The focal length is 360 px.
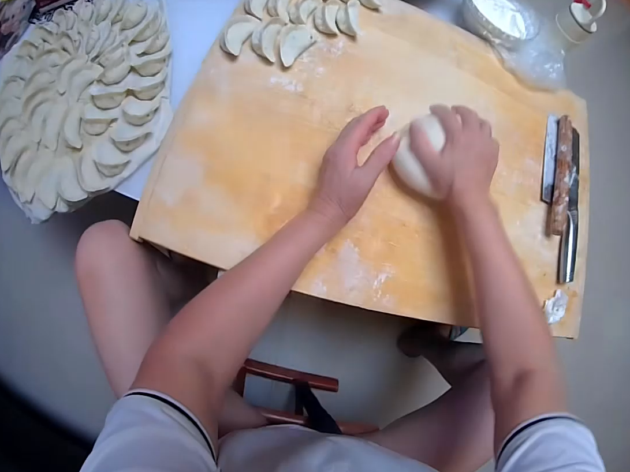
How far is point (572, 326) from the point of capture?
0.47 meters

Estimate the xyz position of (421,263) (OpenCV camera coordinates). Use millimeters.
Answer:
(136, 37, 442)

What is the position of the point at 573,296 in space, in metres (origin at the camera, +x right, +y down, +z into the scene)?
(0.417, 0.117, 0.471)

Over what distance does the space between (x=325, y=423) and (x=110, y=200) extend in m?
0.48

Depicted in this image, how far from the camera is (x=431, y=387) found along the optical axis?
607 millimetres

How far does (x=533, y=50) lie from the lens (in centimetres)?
50.7

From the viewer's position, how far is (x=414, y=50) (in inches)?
19.25

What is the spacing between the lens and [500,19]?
21.12 inches

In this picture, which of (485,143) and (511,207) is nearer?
(485,143)

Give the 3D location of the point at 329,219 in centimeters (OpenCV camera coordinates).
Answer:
(1.5, -1.8, 38.7)

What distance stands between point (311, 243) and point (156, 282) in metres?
0.23

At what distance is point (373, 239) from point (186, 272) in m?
0.33

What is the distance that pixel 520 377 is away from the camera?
29.6cm

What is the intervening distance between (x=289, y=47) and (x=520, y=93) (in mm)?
411

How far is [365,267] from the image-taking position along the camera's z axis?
43.4 centimetres

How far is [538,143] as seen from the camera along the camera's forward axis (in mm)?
505

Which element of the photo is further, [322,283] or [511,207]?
[511,207]

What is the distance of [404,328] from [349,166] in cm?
65.0

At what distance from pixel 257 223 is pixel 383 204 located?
162 millimetres

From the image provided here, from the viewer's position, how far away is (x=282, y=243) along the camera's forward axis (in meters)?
0.37
